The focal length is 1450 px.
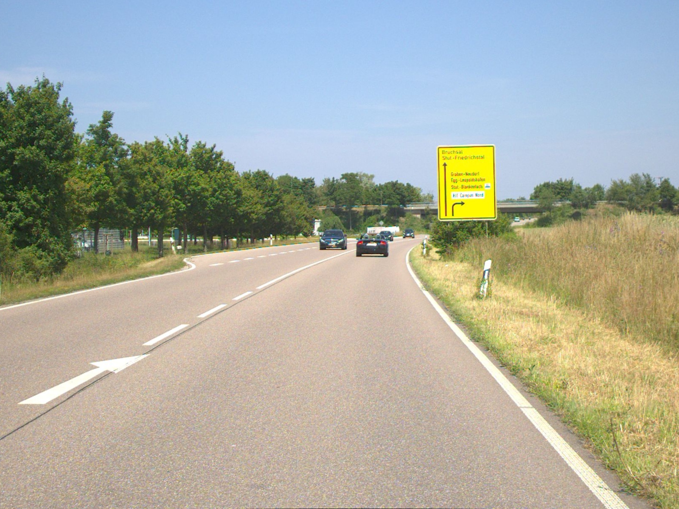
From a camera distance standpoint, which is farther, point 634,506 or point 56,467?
point 56,467

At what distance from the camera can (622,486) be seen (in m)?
8.65

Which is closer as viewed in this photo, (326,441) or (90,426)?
(326,441)

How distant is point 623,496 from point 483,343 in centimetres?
1088

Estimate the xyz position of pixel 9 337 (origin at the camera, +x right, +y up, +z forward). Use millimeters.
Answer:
(-4469, -1114, 19770)

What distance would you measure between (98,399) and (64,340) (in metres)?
6.72

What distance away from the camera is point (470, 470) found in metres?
9.30

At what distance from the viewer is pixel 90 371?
15221mm

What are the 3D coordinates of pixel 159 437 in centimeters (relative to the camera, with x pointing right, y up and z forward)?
(-130, -132, 1058)

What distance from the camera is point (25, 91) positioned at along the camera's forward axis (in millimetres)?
43368

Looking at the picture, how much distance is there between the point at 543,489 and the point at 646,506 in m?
0.70

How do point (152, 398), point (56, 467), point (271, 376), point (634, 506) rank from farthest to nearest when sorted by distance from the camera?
point (271, 376) → point (152, 398) → point (56, 467) → point (634, 506)

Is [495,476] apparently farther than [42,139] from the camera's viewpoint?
No

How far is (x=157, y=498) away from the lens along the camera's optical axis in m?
8.28

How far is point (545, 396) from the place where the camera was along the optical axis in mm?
13301

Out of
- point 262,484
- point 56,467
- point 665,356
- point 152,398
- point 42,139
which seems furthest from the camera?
point 42,139

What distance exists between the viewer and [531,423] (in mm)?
11449

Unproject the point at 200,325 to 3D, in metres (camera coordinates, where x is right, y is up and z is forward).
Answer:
(-2.13, -1.09, 22.34)

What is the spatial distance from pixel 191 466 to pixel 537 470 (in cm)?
220

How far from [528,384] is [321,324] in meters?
8.71

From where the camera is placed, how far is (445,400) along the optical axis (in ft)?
42.4

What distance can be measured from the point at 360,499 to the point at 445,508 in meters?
0.50

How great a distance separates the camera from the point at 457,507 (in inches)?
310
